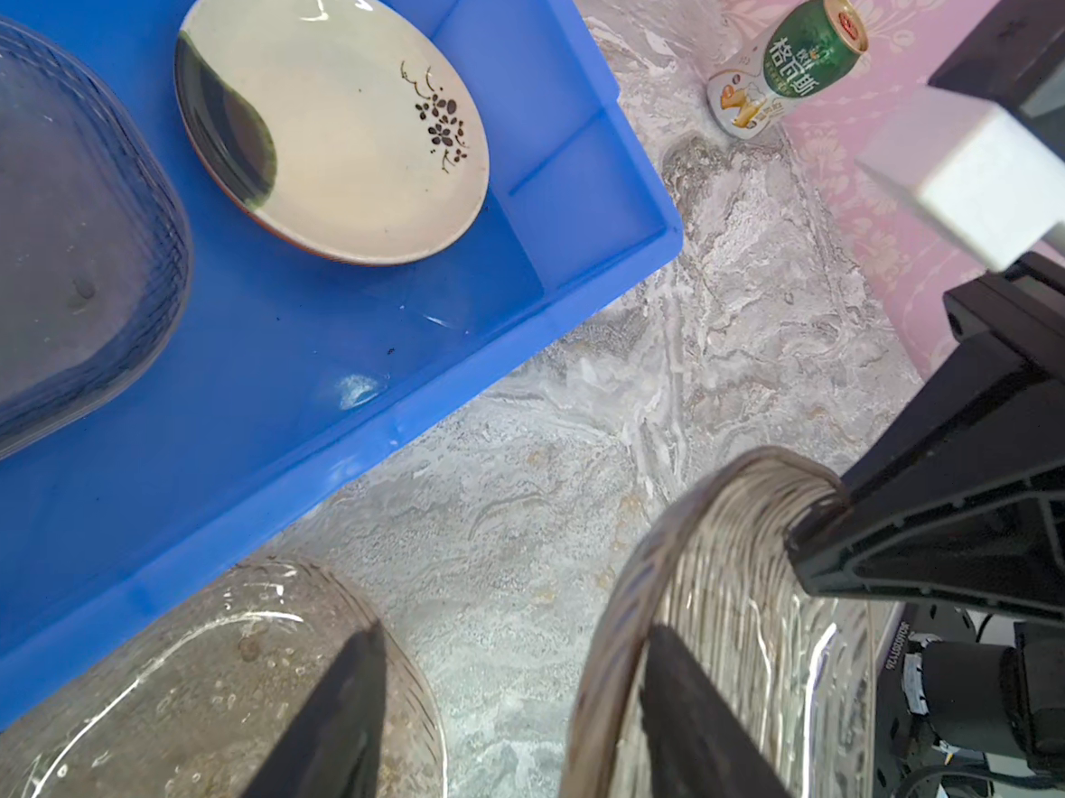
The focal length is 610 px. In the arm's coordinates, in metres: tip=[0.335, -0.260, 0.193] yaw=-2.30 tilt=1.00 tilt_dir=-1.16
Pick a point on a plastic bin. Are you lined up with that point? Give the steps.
Plastic bin: at (639, 229)
Spot straight below the gripper: (249, 624)
Error right in the image ≈ 0.141 m
Error up in the image ≈ 0.163 m
Image right, in the arm's axes = (cos(yaw), sin(yaw)) = (cos(-2.30), sin(-2.30)) = (-0.666, -0.746)
Image up, in the arm's axes = (-sin(yaw), cos(yaw)) = (0.746, -0.666)
Move = error right × image right + error up × image up = 0.141 × (-0.666, -0.746) + 0.163 × (0.746, -0.666) = (0.028, -0.214) m
New position = tip + move = (0.335, -0.260) + (0.028, -0.214) = (0.363, -0.474) m
Length of the move = √(0.028² + (-0.214)²) = 0.216 m
Lined up (within 0.02 m)? 0.216 ≥ 0.02, so no
